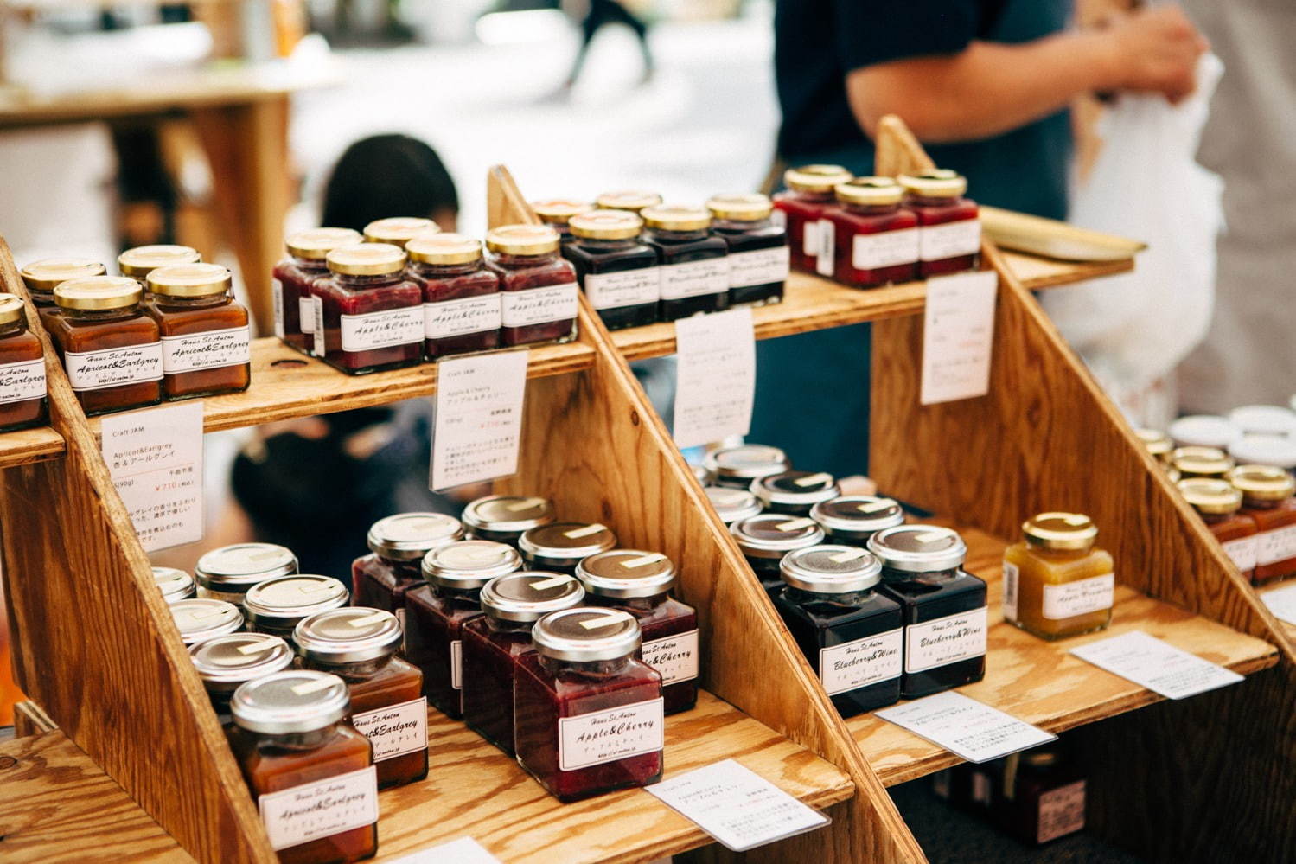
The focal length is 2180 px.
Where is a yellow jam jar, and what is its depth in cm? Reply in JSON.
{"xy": [1057, 578], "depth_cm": 122.6}
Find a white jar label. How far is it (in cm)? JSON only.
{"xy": [321, 809], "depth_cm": 97.3}
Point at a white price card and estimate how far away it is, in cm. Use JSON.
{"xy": [737, 806], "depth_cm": 103.5}
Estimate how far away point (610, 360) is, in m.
1.149
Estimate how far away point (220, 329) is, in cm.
105.1
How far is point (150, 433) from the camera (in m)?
1.040
